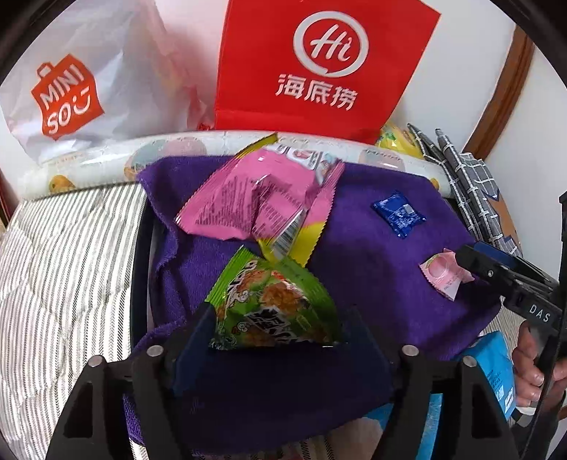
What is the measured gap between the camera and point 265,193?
0.14 meters

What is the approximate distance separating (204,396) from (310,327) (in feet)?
0.24

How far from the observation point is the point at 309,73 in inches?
8.02

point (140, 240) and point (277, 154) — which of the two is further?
point (277, 154)

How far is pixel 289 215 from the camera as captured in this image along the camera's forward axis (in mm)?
143

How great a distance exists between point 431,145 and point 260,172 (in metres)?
0.39

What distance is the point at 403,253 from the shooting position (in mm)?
206

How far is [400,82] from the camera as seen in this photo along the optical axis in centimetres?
21.2

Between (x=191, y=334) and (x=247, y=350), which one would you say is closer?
(x=191, y=334)

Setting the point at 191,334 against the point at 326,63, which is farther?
the point at 326,63

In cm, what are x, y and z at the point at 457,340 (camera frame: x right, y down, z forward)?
(16.3, 9.8, 14.2)

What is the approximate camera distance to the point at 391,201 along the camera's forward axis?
0.24 metres

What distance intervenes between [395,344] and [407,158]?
28.9cm

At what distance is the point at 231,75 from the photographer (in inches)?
7.61

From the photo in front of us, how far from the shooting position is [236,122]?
0.24 m

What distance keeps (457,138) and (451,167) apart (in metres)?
0.29

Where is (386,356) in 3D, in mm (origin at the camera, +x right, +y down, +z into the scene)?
(37, 45, 65)
